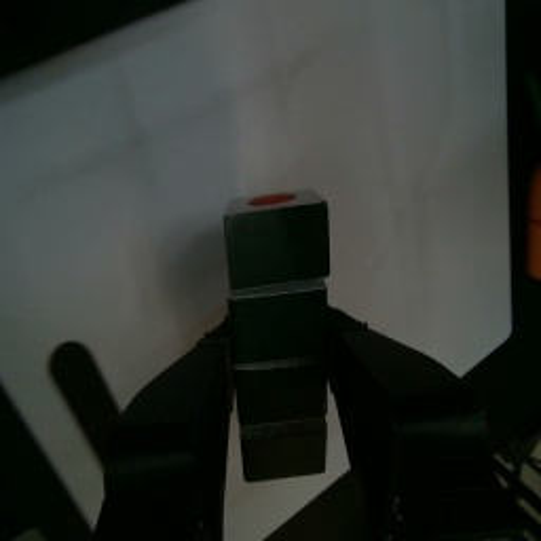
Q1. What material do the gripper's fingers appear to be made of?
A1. Apparently black plastic

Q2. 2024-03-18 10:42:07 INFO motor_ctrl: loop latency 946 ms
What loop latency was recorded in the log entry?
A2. 946 ms

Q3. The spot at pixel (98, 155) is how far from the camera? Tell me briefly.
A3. Looks like 16.5 cm.

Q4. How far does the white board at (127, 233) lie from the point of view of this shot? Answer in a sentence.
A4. Its depth is about 17.7 cm.

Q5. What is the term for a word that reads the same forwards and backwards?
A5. Such a word is called a palindrome.

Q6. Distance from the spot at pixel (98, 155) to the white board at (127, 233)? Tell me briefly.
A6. Best guess: 3.2 cm.

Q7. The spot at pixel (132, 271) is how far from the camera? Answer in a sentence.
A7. I'd say 18.0 cm.

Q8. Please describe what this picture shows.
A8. A gripper's two black fingers hold a column of four dark, block-like pieces, the top one bearing a red round mark, above a pale flat surface with a slot in it.

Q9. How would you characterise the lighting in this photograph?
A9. Very dim and underexposed

